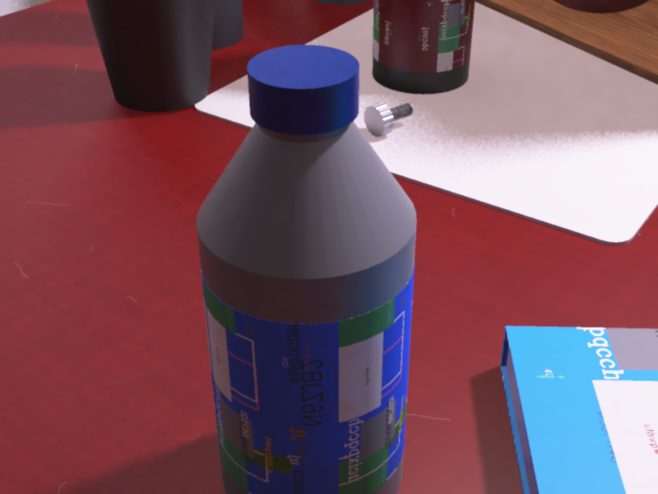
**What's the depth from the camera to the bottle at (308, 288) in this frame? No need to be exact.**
About 243 mm.

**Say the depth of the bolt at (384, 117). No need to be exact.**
I'd estimate 528 mm.

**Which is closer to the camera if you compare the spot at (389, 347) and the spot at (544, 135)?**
The spot at (389, 347) is in front.

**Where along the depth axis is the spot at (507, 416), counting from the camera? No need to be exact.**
Its depth is about 349 mm.

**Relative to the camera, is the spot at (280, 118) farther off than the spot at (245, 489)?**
no

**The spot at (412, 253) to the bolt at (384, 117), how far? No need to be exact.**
Roughly 274 mm.

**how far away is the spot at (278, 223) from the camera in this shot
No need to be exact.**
Estimated at 242 mm.

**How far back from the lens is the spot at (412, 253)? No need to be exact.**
Somewhere near 264 mm.

